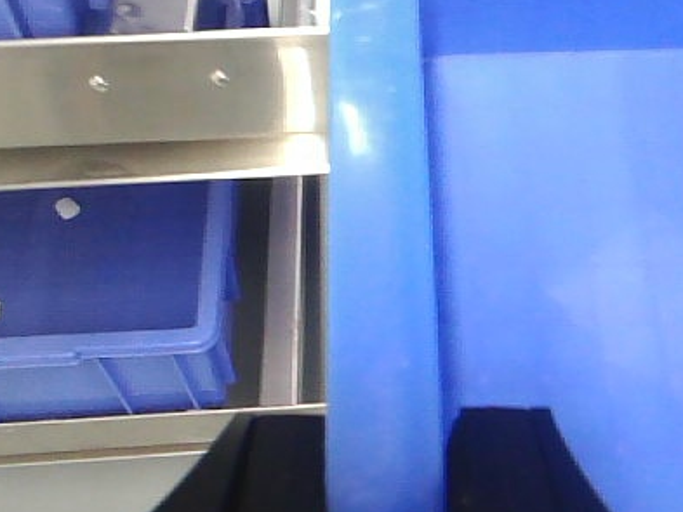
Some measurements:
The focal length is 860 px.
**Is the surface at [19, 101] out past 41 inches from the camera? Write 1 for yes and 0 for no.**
0

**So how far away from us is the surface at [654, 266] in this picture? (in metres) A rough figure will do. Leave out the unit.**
0.30

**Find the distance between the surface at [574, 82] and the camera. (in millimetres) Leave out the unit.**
314

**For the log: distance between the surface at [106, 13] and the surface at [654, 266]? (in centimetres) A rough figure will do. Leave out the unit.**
29

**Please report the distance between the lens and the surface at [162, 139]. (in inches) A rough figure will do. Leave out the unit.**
19

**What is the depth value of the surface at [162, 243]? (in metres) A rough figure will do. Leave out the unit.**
0.95

